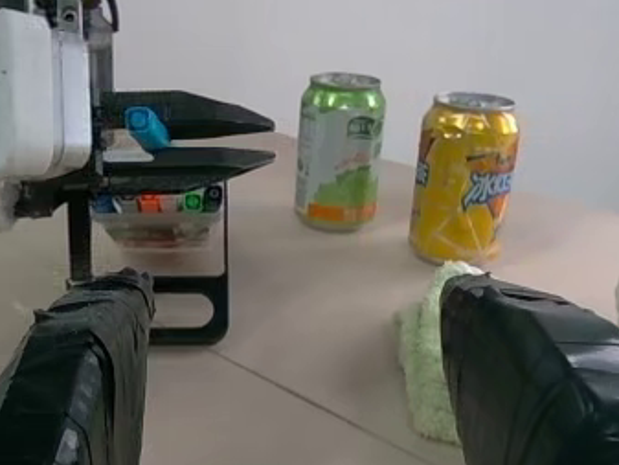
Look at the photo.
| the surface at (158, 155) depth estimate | 12.2 inches |
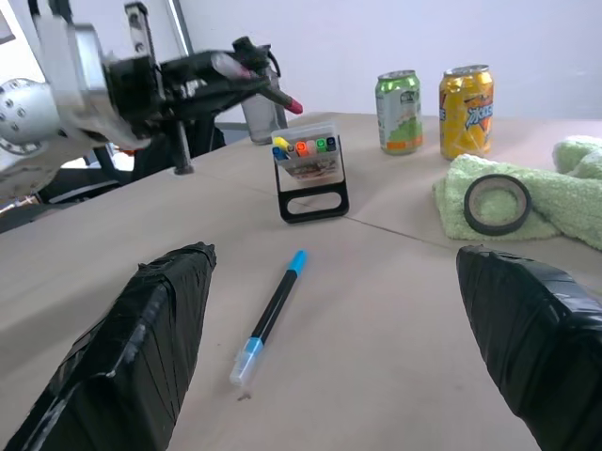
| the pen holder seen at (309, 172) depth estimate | 16.4 inches |
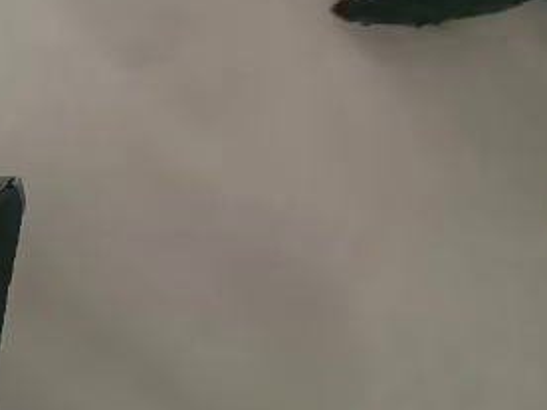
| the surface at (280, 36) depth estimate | 7.9 inches |
